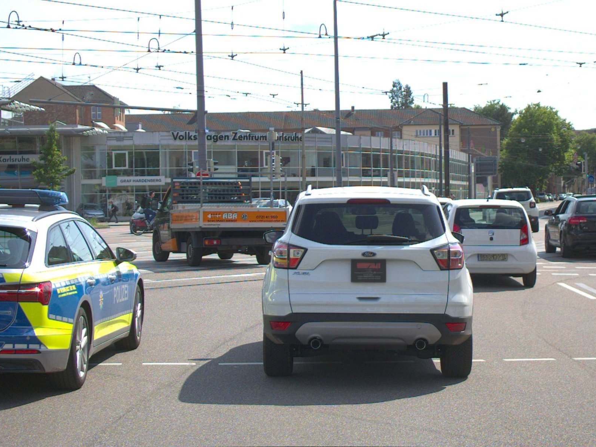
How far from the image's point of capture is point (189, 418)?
9.11 metres

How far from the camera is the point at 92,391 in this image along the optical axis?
1024 cm

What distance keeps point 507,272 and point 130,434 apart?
1331cm

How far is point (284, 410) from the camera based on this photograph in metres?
9.49

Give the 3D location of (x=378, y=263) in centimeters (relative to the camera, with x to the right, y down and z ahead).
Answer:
(64, 32, 1014)

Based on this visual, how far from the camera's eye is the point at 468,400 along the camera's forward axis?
9.93 meters

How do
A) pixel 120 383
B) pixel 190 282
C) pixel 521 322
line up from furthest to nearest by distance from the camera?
pixel 190 282 → pixel 521 322 → pixel 120 383

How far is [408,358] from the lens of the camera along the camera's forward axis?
35.1ft

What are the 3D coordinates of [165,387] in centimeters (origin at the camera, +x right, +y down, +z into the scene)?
(-109, 135, 1060)

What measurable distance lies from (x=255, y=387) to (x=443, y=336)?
5.41ft

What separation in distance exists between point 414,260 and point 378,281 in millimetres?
331

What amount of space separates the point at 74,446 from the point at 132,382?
286 centimetres

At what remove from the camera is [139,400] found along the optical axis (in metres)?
9.53

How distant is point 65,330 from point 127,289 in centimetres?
248

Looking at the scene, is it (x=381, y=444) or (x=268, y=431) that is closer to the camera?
(x=381, y=444)

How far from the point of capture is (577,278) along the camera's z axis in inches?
926

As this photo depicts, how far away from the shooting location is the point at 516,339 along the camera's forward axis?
47.4 ft

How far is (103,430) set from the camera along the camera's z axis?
859 cm

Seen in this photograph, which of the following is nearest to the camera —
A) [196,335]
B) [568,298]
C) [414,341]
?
[414,341]

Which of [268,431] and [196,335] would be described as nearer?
[268,431]

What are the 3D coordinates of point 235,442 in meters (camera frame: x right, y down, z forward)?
(-0.40, 1.39, 8.13)

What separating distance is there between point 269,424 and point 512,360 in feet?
14.5

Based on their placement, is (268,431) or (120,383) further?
(120,383)
